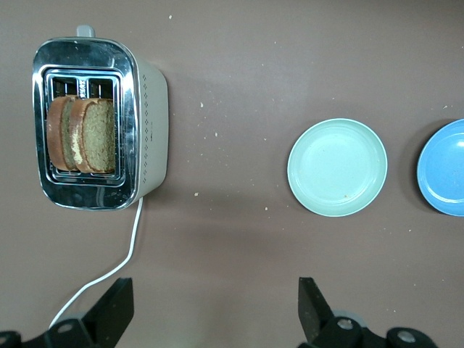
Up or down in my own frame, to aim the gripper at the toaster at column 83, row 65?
up
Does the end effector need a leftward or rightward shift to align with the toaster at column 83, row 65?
left
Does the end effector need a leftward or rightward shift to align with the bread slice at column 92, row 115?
left
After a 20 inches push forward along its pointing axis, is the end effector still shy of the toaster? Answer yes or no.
no
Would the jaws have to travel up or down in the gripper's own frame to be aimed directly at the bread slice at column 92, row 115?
up
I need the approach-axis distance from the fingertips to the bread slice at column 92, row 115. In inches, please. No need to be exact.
9 inches
